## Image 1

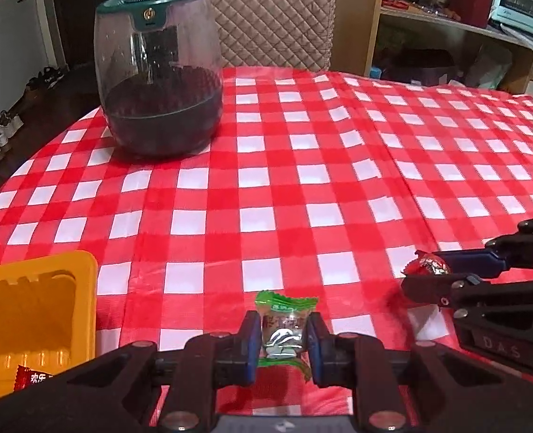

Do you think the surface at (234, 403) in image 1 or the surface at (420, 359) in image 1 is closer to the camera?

the surface at (420, 359) in image 1

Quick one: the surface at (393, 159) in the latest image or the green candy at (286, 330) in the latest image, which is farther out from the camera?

the surface at (393, 159) in the latest image

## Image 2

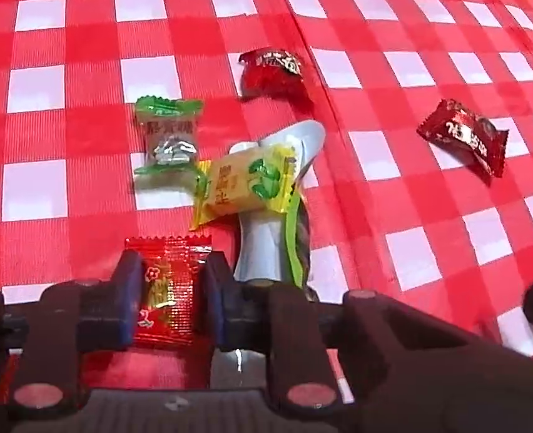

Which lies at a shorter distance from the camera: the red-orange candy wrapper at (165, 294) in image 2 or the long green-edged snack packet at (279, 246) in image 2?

the red-orange candy wrapper

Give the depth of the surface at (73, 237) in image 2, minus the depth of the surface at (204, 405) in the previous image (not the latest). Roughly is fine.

110 millimetres

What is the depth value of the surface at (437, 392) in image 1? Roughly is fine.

~65 millimetres

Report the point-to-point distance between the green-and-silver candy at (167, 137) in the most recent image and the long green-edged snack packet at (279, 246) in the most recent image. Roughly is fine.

~68 millimetres

